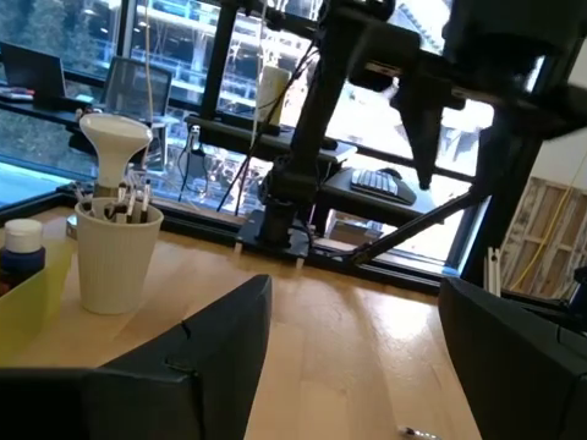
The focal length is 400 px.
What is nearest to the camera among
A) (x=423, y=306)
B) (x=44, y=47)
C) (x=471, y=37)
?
(x=471, y=37)

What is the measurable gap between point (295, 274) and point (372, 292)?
131mm

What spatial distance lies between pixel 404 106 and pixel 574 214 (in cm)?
367.5

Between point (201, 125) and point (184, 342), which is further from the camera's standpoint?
point (201, 125)

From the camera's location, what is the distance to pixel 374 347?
0.487 meters

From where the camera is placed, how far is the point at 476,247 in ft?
2.205

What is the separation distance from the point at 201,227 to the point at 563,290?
3732mm

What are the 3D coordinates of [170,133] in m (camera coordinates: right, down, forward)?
(-0.942, -0.664, 3.114)

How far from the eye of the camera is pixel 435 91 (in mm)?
271

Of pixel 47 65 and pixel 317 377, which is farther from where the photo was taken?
pixel 47 65

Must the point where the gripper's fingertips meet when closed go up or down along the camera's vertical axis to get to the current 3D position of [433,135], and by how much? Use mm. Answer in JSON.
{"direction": "up", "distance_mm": 82}

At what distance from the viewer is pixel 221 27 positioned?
1.125m

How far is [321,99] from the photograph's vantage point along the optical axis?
577 mm

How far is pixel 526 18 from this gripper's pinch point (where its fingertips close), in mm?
220

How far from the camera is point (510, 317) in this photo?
0.076m

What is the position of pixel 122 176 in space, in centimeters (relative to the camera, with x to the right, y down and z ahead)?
(-25.0, -6.4, 59.8)

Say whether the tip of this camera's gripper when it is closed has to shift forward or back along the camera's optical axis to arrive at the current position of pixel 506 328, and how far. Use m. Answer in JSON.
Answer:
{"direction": "back", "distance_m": 0.037}

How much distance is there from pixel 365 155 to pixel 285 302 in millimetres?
2942

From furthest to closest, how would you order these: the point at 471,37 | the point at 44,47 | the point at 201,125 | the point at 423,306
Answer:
the point at 44,47 > the point at 201,125 > the point at 423,306 > the point at 471,37

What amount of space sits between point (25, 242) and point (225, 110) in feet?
3.066

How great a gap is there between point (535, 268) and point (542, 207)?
0.551 m

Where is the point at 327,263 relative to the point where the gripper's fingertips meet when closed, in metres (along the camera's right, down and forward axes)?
(0.043, 0.056, 0.583)

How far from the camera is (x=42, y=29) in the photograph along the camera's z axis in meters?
3.216

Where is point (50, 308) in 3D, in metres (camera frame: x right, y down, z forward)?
(-0.233, 0.085, 0.391)

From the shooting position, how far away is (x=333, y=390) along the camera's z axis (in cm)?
39.4

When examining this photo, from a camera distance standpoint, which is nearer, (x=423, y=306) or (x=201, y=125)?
(x=423, y=306)

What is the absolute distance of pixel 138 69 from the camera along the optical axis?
3.021m
